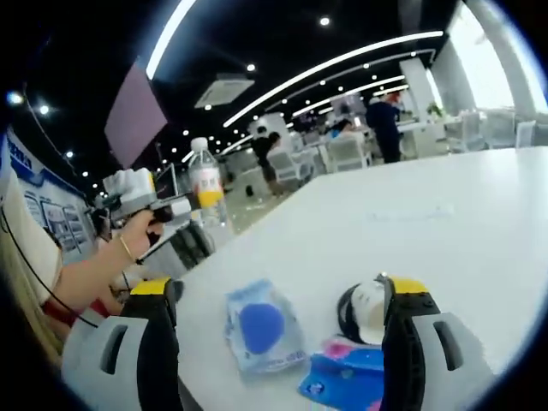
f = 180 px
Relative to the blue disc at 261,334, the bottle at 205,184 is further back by 63mm.
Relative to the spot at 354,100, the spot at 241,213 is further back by 1333mm.
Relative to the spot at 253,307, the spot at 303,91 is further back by 4409mm.
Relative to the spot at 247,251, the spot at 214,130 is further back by 4281mm.
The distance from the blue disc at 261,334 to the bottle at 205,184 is 275mm.
